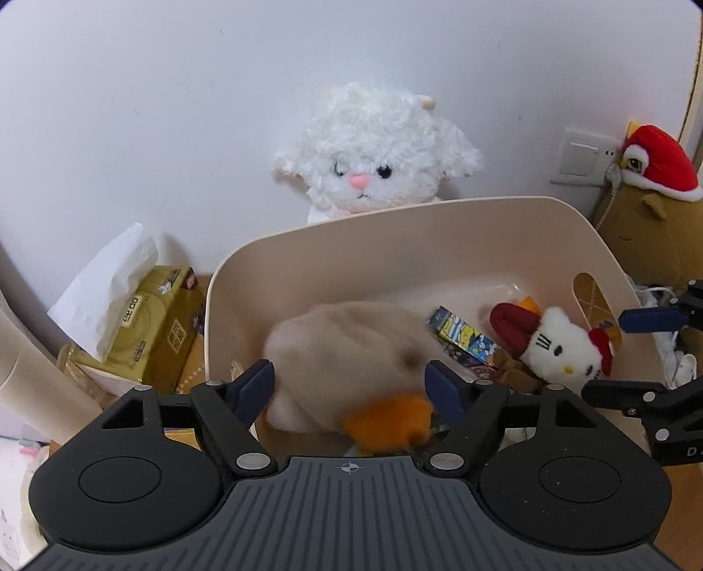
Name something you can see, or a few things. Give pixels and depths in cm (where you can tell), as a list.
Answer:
- blurred beige fuzzy plush [346, 350]
- cream plastic bin [439, 246]: 24.2 cm
- curly white plush lamb [374, 149]: 22.0 cm

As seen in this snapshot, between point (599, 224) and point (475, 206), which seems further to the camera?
point (599, 224)

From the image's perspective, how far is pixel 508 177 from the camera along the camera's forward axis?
0.328 meters

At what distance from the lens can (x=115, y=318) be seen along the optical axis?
0.238m

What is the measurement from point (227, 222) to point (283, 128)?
0.385 feet

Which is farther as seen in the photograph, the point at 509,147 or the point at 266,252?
the point at 509,147

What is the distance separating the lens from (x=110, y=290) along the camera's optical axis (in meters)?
0.238

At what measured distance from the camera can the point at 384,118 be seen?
21.2 cm

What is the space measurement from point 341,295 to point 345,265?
31mm

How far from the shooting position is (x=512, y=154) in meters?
0.306

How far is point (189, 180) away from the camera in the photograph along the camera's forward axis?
0.273 m

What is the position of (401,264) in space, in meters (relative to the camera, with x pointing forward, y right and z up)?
(0.247, 0.041, 0.025)

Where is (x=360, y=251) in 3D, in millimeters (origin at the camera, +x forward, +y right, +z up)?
(224, 9, 31)

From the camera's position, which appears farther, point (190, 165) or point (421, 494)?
point (190, 165)

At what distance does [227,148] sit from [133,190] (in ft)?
0.356

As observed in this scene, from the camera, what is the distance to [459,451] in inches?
2.52

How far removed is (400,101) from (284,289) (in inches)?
6.49

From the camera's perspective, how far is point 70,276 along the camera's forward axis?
30.8 cm
